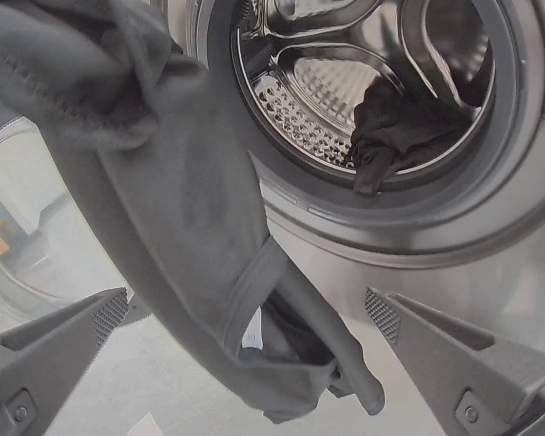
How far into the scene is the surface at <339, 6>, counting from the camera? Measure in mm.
342 millimetres.
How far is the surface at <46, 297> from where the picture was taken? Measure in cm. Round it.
31 centimetres.
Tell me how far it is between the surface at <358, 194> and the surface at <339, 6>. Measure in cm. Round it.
33 centimetres.
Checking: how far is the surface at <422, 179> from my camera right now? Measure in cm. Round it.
28 centimetres.
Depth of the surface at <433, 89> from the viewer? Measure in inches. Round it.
15 inches.
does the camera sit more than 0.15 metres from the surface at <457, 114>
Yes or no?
Yes.
